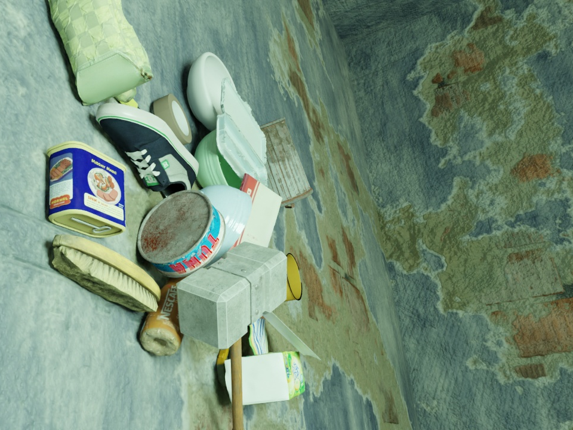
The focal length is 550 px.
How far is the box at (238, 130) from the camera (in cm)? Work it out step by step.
Edge pixels: (231, 79), (234, 172)
Real span across the line of sight ~ 18.4 cm
Span in pixels = sqrt((234 - 231)**2 + (172 - 79)**2) = 93 px
Depth = focal length * real span / span in pixels = 550 * 18.4 / 93 = 108.8 cm
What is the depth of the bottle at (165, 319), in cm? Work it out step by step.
Edge pixels: (168, 280), (170, 355)
Real span across the line of sight ~ 11.3 cm
Span in pixels = sqrt((170 - 168)**2 + (355 - 280)**2) = 75 px
Depth = focal length * real span / span in pixels = 550 * 11.3 / 75 = 82.9 cm
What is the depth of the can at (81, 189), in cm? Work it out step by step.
Edge pixels: (85, 144), (85, 235)
Real span across the line of sight ~ 11.7 cm
Span in pixels = 235 - 144 = 91 px
Depth = focal length * real span / span in pixels = 550 * 11.7 / 91 = 70.7 cm
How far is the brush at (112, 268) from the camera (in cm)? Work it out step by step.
Edge pixels: (52, 245), (159, 299)
Real span across the line of sight ~ 15.4 cm
Span in pixels = sqrt((159 - 52)**2 + (299 - 245)**2) = 120 px
Depth = focal length * real span / span in pixels = 550 * 15.4 / 120 = 70.6 cm
